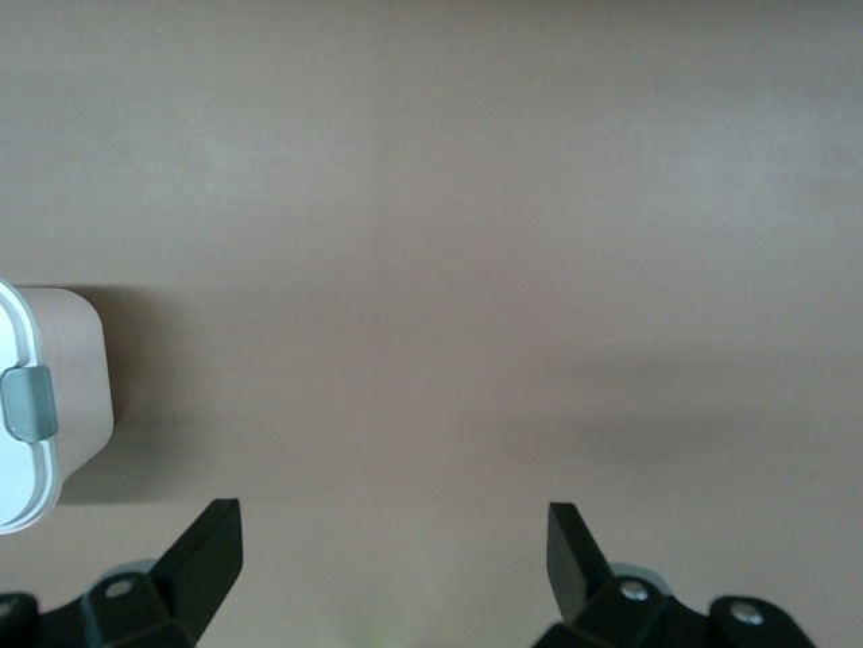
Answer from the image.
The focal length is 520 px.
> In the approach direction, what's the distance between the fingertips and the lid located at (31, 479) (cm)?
27.5 centimeters.
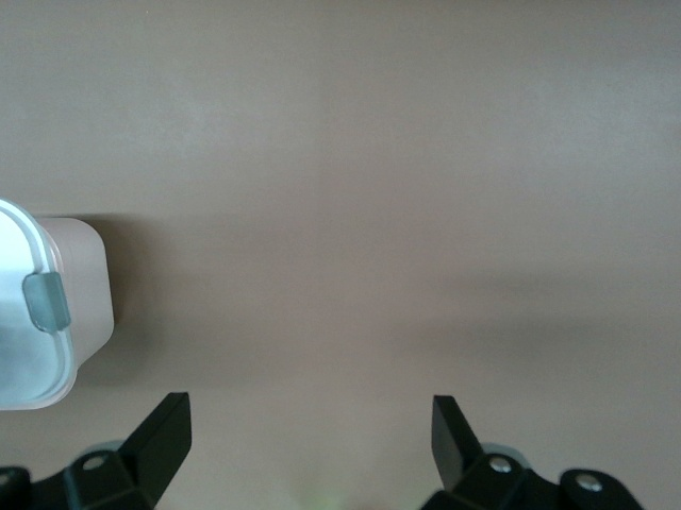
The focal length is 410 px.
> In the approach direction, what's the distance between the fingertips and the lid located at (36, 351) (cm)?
27.4 centimeters.
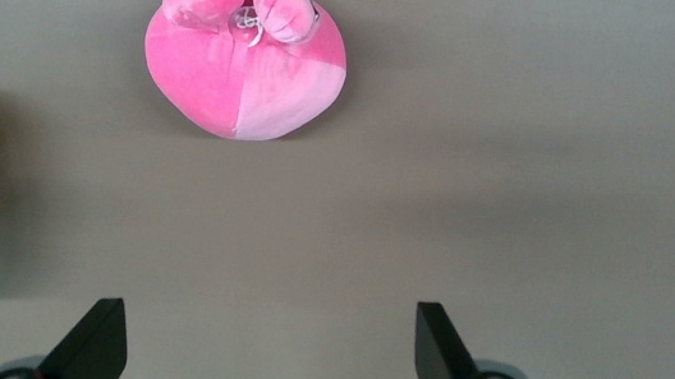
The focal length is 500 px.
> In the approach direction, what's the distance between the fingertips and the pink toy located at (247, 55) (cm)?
23.0 centimeters.
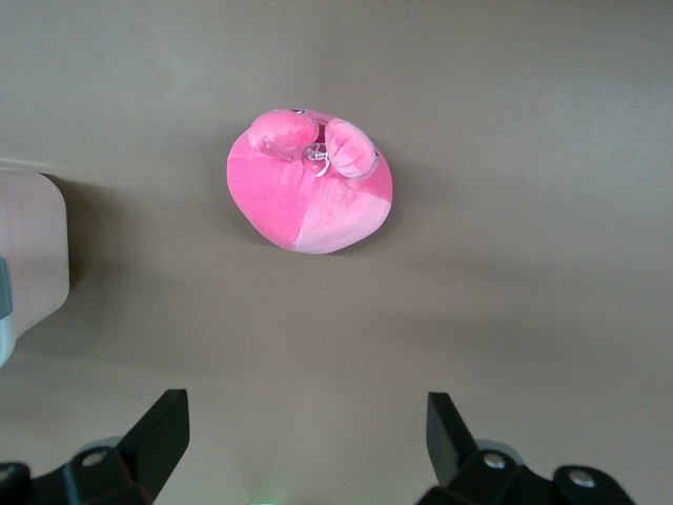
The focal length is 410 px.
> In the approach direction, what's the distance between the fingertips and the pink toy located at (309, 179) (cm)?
21.9 centimeters.
